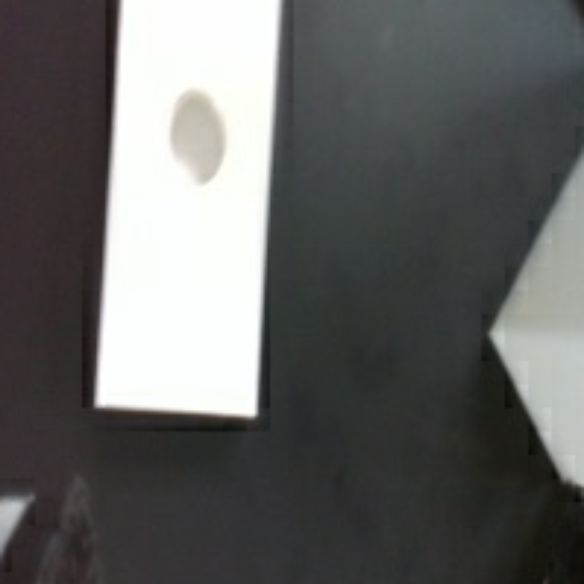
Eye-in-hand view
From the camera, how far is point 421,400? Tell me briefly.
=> The depth of point 421,400 is 22.3 centimetres.
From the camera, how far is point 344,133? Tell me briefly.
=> The depth of point 344,133 is 21.9 centimetres.
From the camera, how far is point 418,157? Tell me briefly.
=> The depth of point 418,157 is 22.5 centimetres.
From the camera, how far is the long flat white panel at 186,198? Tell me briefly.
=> The depth of the long flat white panel at 186,198 is 17.6 centimetres.
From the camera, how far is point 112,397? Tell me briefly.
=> The depth of point 112,397 is 17.0 centimetres.
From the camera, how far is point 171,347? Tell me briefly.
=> The depth of point 171,347 is 17.4 centimetres.
